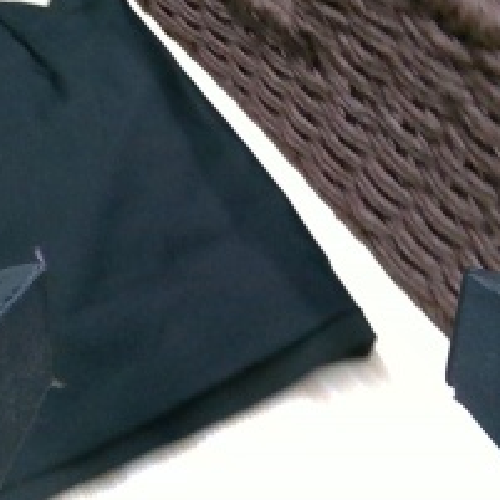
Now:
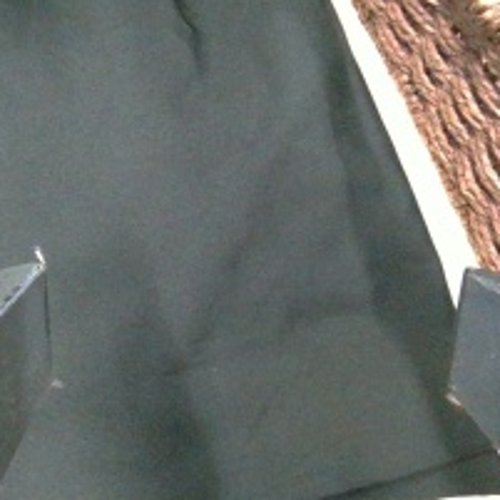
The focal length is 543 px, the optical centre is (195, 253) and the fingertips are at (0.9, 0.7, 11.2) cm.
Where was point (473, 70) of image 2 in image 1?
[265, 51]
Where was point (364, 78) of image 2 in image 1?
[194, 83]
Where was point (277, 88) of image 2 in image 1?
[123, 93]
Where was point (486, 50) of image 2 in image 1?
[266, 32]
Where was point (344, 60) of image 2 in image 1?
[175, 72]
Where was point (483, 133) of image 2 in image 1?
[286, 93]
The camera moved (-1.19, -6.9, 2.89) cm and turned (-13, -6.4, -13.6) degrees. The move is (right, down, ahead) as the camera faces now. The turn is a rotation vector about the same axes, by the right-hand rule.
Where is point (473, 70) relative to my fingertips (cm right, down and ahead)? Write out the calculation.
Same point in image 1: (265, 51)
Lens distortion: small
Corrected for the turn = (265, 51) rotated by (13, 6.4, 13.6) degrees = (409, -78)
Disparity in y = -78 - 70 = -148 px
Pixels from centre = -78 - 253 = -331 px
Depth = (focal length × move down - pixels from centre × move ahead) / disparity = (543 × (-6.9) - (-331) × 2.89) / (-148) = (-3746.7 - (-956.59)) / (-148) = -2790.11 / (-148) = 18.9 cm
Right of the camera = (x - centre x) × depth / focal length = (473 - 195) × 18.9 / 543 = 9.7 cm
Down from the camera = (y - centre y) × depth / focal length = (70 - 253) × 18.9 / 543 = -6.4 cm
From the fingertips = (right, down, depth) - fingertips = (9.7, -6.4, 18.9) - (0.9, 0.7, 11.2) = (8.8, -7.1, 7.7) cm
Would closing now pinch that exact spot? no
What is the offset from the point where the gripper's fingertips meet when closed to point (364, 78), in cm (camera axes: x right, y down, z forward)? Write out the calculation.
Same point in image 1: (194, 83)
Lens distortion: small
Corrected for the turn = (194, 83) rotated by (13, 6.4, 13.6) degrees = (318, -54)
Disparity in y = -54 - 78 = -132 px
Pixels from centre = -54 - 253 = -307 px
Depth = (focal length × move down - pixels from centre × move ahead) / disparity = (543 × (-6.9) - (-307) × 2.89) / (-132) = (-3746.7 - (-887.23)) / (-132) = -2859.47 / (-132) = 21.7 cm
Right of the camera = (x - centre x) × depth / focal length = (364 - 195) × 21.7 / 543 = 6.8 cm
Down from the camera = (y - centre y) × depth / focal length = (78 - 253) × 21.7 / 543 = -7.0 cm
From the fingertips = (right, down, depth) - fingertips = (6.8, -7.0, 21.7) - (0.9, 0.7, 11.2) = (5.9, -7.7, 10.5) cm
Would closing now pinch that exact spot? no
